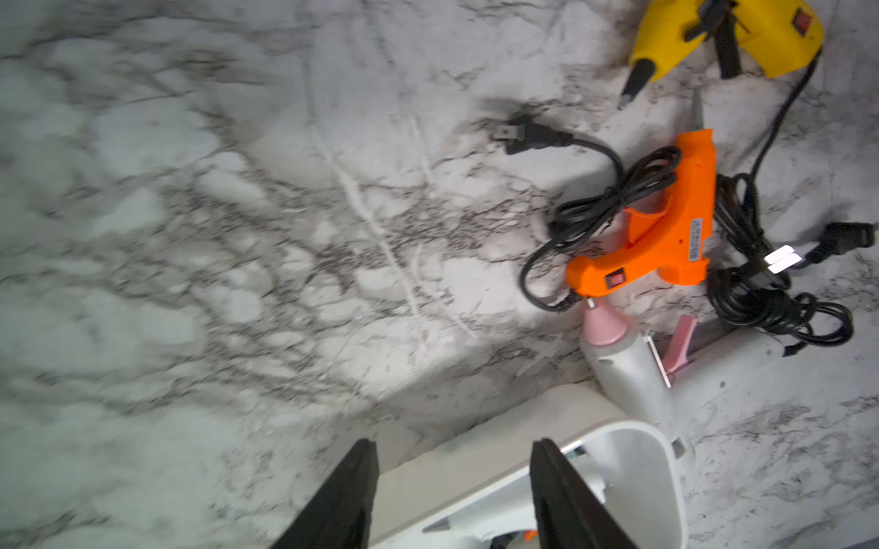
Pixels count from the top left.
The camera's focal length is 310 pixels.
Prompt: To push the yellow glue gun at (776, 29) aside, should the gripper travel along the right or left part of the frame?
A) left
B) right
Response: B)

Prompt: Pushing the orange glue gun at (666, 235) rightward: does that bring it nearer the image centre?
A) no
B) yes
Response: A)

